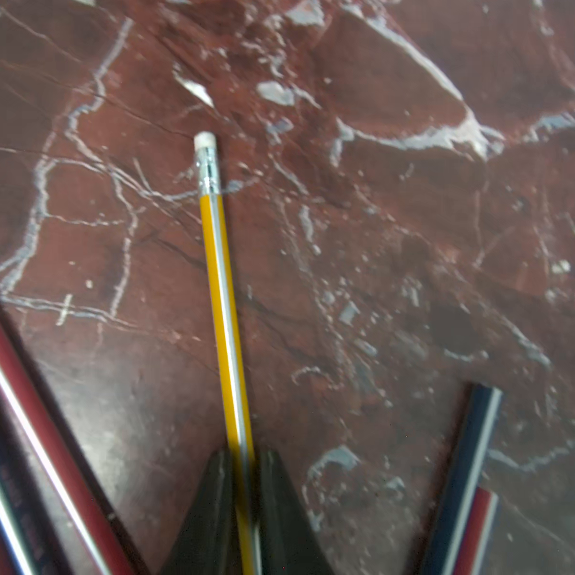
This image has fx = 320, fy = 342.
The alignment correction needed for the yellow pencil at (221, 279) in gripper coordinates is 0.8 cm to the left and 4.3 cm up.
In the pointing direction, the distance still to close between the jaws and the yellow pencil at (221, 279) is 2.9 cm.
